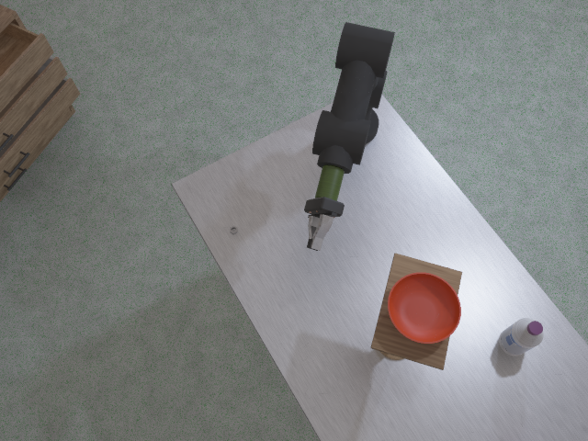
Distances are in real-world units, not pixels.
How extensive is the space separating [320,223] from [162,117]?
149.9 centimetres

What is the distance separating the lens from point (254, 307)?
1.39 m

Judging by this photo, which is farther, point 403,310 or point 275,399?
point 275,399

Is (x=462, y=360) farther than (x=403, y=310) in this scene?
Yes

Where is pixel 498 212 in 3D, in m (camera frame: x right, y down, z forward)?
(0.818, -0.031, 2.242)

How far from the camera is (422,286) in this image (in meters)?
1.11

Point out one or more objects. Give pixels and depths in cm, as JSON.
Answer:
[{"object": "bottle", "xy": [521, 336], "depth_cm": 124.6}]

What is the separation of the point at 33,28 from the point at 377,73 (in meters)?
2.11

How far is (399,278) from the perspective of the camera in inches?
44.56

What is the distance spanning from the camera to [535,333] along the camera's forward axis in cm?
121.6

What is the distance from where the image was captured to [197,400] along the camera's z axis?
1.95 m

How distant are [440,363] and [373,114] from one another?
2.552 ft

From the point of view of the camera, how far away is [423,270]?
3.737 feet

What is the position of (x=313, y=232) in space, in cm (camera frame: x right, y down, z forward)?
(4.2, 2.6, 119.4)

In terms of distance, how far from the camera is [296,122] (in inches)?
63.69

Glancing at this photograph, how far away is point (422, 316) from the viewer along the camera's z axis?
1095 millimetres

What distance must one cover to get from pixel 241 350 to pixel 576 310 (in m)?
1.25
